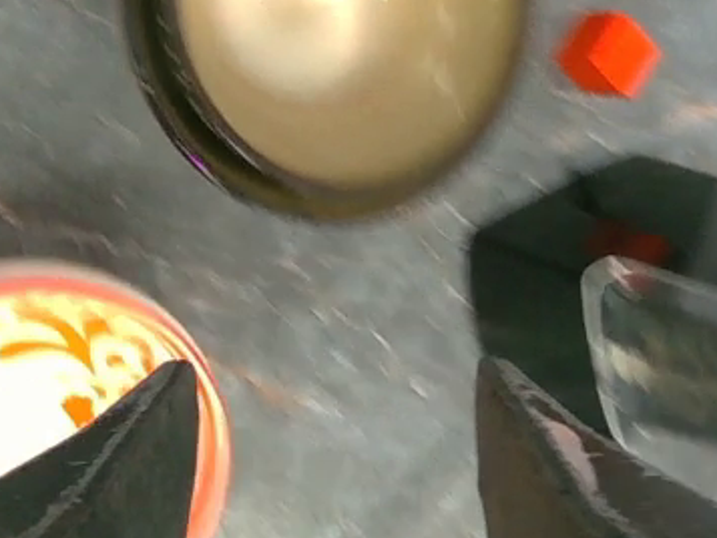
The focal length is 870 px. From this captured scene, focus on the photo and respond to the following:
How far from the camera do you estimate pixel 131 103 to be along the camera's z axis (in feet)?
0.933

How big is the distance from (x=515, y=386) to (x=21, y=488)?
0.224 feet

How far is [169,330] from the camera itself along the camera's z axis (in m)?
0.243

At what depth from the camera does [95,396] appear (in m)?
0.272

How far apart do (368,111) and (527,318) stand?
0.121m

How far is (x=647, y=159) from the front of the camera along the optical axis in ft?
1.273

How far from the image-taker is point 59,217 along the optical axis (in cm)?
28.2

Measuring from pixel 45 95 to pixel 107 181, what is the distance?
34mm

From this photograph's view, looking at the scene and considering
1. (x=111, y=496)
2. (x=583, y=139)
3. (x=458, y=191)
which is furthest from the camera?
(x=583, y=139)

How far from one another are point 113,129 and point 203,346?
8.5 cm

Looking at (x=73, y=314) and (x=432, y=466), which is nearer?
(x=73, y=314)

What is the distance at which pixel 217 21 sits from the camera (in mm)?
251

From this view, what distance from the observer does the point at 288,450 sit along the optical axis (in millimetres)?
346

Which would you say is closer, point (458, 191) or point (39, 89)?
point (39, 89)

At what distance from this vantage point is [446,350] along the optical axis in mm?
373

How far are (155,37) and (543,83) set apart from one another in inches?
7.64

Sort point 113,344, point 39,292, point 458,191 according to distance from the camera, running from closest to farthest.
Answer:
point 39,292 → point 113,344 → point 458,191

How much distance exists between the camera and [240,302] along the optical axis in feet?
1.051

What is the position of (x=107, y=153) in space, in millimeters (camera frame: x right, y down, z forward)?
(-83, -38, 284)

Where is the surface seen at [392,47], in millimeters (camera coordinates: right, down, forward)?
(11, -71, 277)

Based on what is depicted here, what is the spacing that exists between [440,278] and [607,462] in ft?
0.871

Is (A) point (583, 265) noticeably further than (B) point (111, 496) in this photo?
Yes

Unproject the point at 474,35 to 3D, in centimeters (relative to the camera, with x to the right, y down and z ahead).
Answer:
(3.6, -7.2, 26.9)
